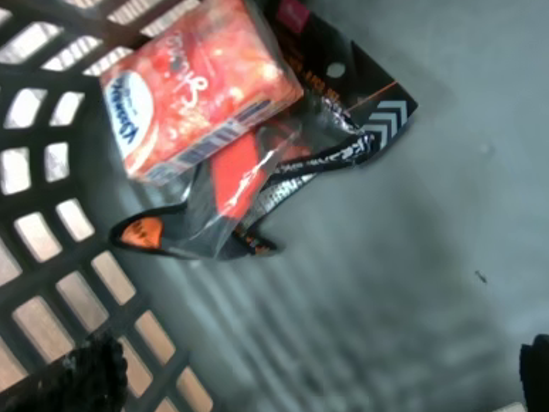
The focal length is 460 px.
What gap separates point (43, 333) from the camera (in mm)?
183

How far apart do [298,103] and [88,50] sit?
0.083 meters

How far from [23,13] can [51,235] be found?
0.316ft

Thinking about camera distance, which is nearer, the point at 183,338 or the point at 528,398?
the point at 528,398

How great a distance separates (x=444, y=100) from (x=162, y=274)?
6.38 inches

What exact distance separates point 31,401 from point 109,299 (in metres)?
0.149

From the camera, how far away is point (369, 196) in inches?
8.63

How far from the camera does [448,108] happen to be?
0.669 ft

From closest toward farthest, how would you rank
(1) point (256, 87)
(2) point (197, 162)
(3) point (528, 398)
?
(3) point (528, 398)
(1) point (256, 87)
(2) point (197, 162)

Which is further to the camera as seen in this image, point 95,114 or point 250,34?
point 95,114

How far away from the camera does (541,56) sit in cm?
19.1

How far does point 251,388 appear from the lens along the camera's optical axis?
252 millimetres

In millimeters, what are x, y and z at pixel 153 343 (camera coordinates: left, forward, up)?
(56, 226, -65)

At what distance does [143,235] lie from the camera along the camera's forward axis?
7.98 inches

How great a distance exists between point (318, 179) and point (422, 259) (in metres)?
0.064

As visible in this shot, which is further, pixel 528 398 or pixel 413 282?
pixel 413 282

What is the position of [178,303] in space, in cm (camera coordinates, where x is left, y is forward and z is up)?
(4.8, 24.3, -5.0)

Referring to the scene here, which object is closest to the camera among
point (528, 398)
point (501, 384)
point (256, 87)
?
point (528, 398)

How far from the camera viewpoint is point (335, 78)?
198 millimetres

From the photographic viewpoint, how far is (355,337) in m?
0.237

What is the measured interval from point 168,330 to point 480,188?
0.168 meters

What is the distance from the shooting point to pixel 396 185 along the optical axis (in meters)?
0.216

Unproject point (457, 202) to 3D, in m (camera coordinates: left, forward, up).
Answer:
(-0.088, 0.212, 0.002)
